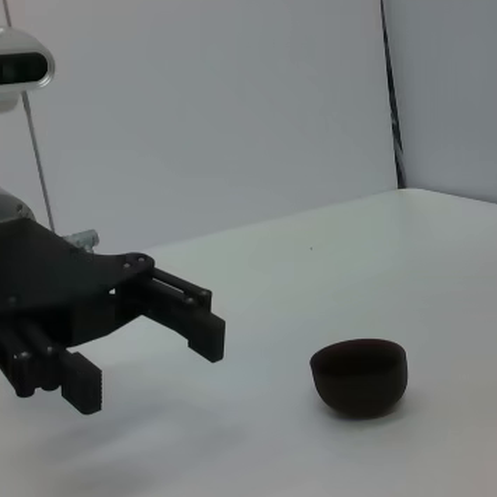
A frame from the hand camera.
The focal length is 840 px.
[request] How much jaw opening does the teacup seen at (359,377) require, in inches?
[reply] 1.9 inches
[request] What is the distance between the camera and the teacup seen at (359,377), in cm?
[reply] About 44.5 centimeters from the camera.
